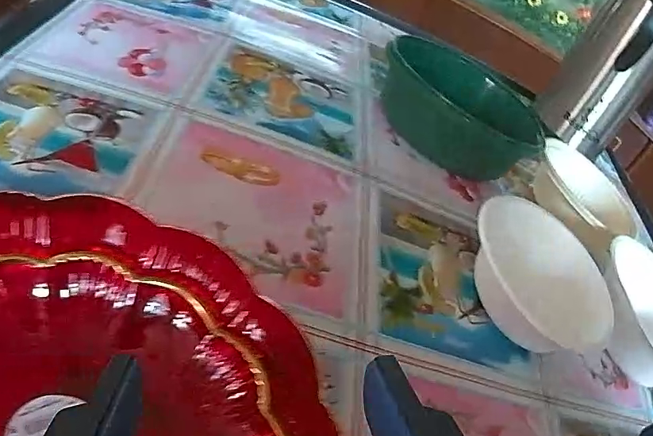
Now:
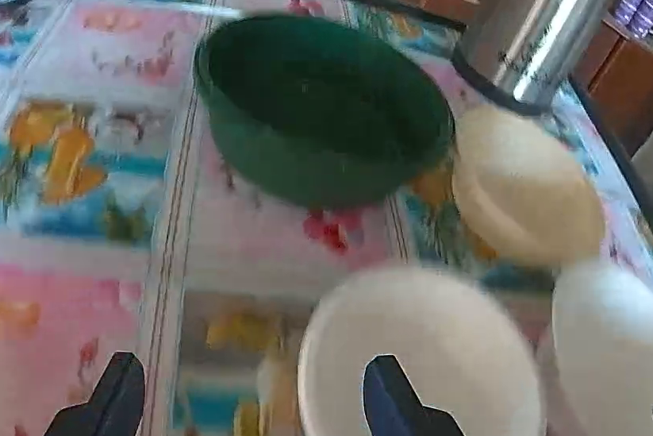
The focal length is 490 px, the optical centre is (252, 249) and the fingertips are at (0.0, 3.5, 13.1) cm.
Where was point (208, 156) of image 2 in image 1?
[378, 122]
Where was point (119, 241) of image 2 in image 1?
[330, 151]
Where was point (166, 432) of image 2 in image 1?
[376, 269]
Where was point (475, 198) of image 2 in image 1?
[557, 187]
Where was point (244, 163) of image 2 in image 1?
[410, 127]
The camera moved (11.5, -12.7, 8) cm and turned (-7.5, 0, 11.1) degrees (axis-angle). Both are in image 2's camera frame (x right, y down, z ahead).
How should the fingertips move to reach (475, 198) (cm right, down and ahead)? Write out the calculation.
Match in image 1: (557, 187)
Lens distortion: too large to triangulate
Estimated depth ≈ 29.2 cm
Right of the camera ≈ 14.4 cm
Down from the camera ≈ -3.3 cm
From the fingertips = (right, down, depth) - fingertips = (14.4, -3.3, 29.2) - (0.0, 3.5, 13.1) = (14.4, -6.8, 16.1) cm
Between the fingers? no
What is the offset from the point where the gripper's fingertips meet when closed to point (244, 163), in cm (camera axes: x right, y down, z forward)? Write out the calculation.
Match in image 1: (410, 127)
Lens distortion: too large to triangulate
Estimated depth ≈ 29.5 cm
Right of the camera = (x - centre x) × depth / focal length = (244 - 252) × 29.5 / 490 = -0.5 cm
Down from the camera = (y - centre y) × depth / focal length = (163 - 249) × 29.5 / 490 = -5.2 cm
From the fingertips = (right, down, depth) - fingertips = (-0.5, -5.2, 29.5) - (0.0, 3.5, 13.1) = (-0.5, -8.7, 16.4) cm
Between the fingers? no
